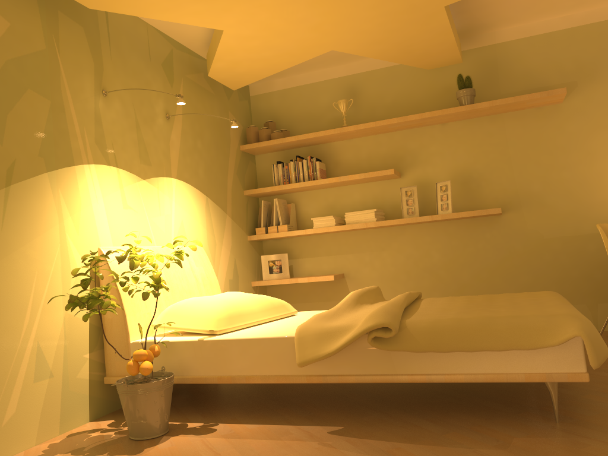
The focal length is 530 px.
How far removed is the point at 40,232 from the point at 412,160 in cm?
293

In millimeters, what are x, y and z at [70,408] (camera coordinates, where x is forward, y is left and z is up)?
(2586, 1144, -885)

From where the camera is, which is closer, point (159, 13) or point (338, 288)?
point (159, 13)

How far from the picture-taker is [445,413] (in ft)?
7.56

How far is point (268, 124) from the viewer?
15.5ft

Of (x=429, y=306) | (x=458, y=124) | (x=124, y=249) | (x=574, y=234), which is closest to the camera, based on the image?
(x=429, y=306)

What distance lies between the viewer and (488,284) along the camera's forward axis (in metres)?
4.17

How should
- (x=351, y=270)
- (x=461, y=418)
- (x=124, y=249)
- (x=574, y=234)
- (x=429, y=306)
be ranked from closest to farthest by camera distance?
(x=461, y=418), (x=429, y=306), (x=124, y=249), (x=574, y=234), (x=351, y=270)

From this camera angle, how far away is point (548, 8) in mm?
3874

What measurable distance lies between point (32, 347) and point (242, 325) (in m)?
1.00

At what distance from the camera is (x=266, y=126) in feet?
15.6

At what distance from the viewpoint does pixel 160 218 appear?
11.3 ft

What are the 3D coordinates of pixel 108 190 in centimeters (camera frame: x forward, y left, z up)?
(301, 111, 22)

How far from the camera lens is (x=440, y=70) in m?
4.34

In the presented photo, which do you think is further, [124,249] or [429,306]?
[124,249]

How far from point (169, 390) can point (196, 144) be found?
209 cm

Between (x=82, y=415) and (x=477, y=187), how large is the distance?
322cm

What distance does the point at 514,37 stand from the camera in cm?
415

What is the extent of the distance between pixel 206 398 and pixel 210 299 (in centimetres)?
56

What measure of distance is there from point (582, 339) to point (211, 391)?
205 centimetres

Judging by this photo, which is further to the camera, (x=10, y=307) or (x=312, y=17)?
(x=312, y=17)

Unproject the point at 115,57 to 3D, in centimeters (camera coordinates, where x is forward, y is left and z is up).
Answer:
(318, 114, 103)

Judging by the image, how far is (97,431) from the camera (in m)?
2.50
